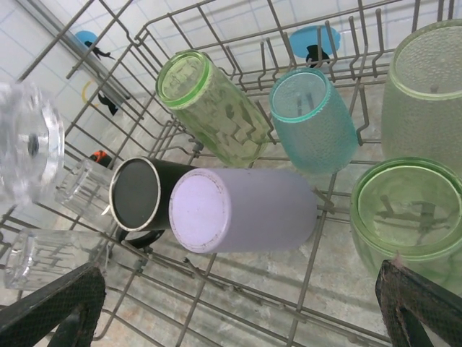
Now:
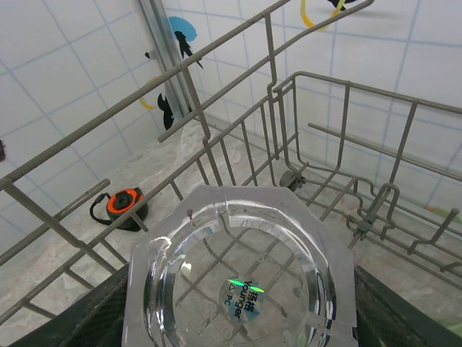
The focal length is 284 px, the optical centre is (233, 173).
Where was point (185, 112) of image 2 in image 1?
[123, 99]
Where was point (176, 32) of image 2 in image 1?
[86, 43]
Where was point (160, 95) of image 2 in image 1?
[98, 94]
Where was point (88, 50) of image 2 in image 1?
[31, 79]
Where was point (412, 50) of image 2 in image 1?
out of view
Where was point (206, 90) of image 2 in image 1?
[126, 74]
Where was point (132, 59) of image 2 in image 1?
[65, 75]
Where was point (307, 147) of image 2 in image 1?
hidden
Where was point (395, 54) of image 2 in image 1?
out of view
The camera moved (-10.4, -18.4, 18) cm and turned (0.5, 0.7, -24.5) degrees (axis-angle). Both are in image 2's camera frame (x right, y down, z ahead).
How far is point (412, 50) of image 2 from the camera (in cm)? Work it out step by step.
Match in image 1: out of view, so can't triangulate
Depth by eye ≈ 26.9 cm
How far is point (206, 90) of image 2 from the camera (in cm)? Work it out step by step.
Match in image 1: (126, 74)
Lens distortion: small
Without the rotation = (126, 74) rotated by (-0.5, -0.7, 24.5) degrees = (173, 40)
Parallax in y = 40 - 90 = -50 px
Pixels from centre = 40 - 173 = -133 px
Depth = (focal length · move down - pixels from centre · move ahead) / parallax = (284 · (-18.4) - (-133) · 18) / (-50) = (-5225.6 - (-2394)) / (-50) = -2831.6 / (-50) = 56.6 cm
